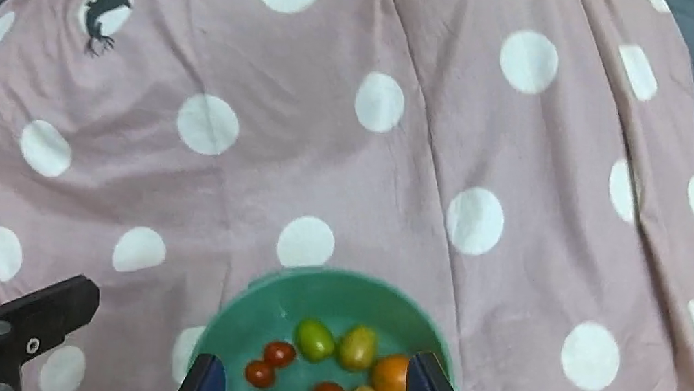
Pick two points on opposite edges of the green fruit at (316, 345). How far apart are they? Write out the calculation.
Real span: about 4.1 cm
Edge pixels: (303, 320), (324, 359)
Span in the image = sqrt((324 - 303)^2 + (359 - 320)^2) = 44 px
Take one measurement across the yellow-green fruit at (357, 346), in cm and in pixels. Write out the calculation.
Real span: about 4.1 cm
Edge pixels: (357, 326), (357, 371)
Span in the image = 371 - 326 = 45 px
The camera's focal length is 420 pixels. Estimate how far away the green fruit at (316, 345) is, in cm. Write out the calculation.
Distance = focal length * real span / span in the image = 420 * 4.1 / 44 = 39.1 cm
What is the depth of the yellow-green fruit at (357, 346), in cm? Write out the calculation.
Distance = focal length * real span / span in the image = 420 * 4.1 / 45 = 38.3 cm
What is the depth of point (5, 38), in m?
0.36
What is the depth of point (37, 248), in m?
0.45
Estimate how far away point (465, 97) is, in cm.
42.2
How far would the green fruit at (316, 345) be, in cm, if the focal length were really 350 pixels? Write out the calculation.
Distance = focal length * real span / span in the image = 350 * 4.1 / 44 = 32.6 cm
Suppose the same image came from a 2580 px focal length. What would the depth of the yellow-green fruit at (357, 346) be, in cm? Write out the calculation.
Distance = focal length * real span / span in the image = 2580 * 4.1 / 45 = 235.1 cm
